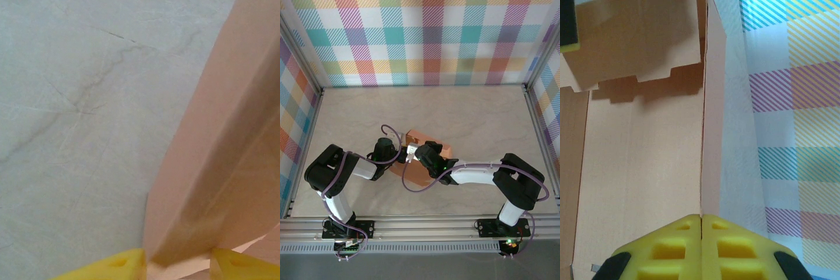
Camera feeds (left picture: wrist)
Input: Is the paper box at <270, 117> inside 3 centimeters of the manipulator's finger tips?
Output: No
